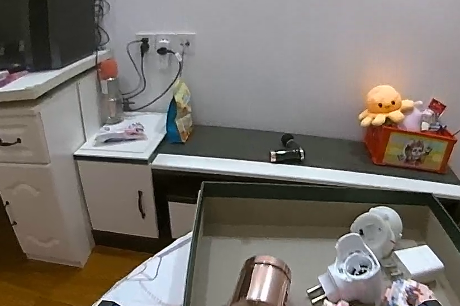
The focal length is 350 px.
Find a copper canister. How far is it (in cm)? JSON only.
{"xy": [257, 304], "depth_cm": 25.6}
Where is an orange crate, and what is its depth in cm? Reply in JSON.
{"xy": [390, 145], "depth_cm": 120.2}
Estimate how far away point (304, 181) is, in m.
1.107
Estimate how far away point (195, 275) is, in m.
0.291
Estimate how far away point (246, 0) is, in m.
1.123
